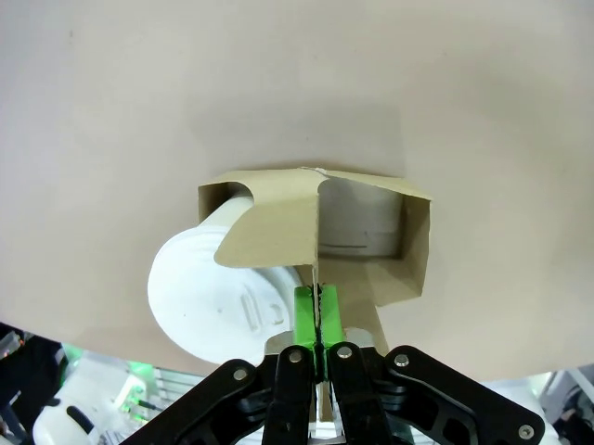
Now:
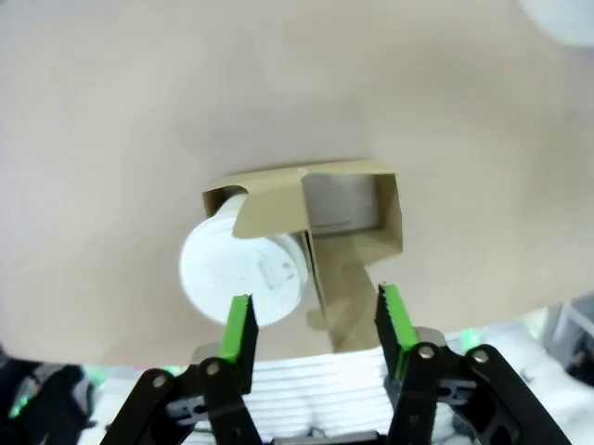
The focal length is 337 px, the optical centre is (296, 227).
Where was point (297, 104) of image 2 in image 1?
[328, 100]
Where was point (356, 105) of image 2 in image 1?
[397, 113]
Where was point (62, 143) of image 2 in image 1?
[65, 104]
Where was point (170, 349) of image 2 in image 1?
[144, 346]
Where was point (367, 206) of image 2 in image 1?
[388, 232]
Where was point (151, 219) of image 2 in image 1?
[143, 203]
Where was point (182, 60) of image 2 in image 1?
[205, 31]
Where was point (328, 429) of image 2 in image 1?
out of view
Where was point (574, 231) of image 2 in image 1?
out of view
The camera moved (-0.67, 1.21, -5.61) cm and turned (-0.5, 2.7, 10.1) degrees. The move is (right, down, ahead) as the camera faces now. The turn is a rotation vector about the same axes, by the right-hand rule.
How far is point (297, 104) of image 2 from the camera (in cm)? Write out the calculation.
Match in image 1: (328, 100)
Lens distortion: too large to triangulate
Depth by eye ~ 35.9 cm
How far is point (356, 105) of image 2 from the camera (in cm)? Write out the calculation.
Match in image 1: (397, 113)
Lens distortion: too large to triangulate
Depth by eye ~ 36.0 cm
